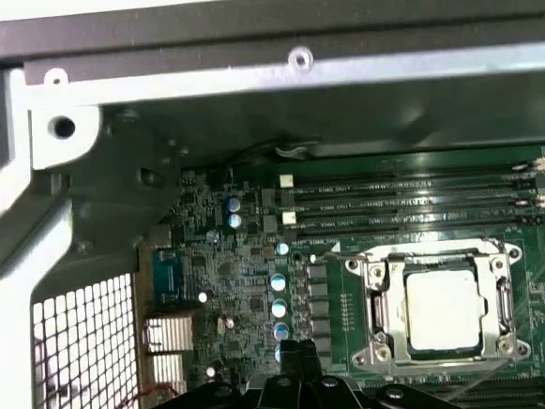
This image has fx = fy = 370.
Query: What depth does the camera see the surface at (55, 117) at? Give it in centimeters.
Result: 7.7 cm.
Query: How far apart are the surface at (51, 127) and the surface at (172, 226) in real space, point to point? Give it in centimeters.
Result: 14.8 cm.
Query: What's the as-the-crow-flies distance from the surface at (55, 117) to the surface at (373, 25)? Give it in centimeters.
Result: 6.8 cm.
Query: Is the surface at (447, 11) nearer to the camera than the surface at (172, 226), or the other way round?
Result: The surface at (447, 11).
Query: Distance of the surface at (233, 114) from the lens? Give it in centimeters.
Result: 13.2 cm.
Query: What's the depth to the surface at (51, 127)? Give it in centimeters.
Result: 7.8 cm.
